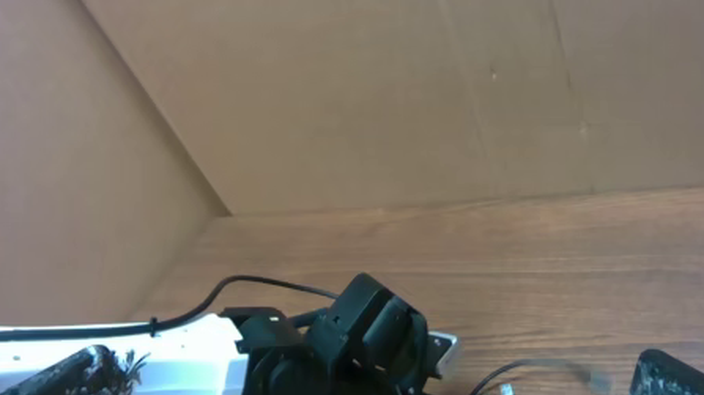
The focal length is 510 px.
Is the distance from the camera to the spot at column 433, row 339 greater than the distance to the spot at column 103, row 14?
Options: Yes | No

No

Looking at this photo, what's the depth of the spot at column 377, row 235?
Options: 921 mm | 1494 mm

921 mm

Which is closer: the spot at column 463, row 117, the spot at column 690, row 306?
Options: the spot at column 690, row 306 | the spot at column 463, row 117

the spot at column 690, row 306

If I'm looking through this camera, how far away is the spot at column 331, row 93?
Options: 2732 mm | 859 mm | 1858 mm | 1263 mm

859 mm

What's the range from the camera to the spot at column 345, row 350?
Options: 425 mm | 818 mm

425 mm

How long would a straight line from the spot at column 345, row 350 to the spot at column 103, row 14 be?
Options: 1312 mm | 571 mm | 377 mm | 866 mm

866 mm

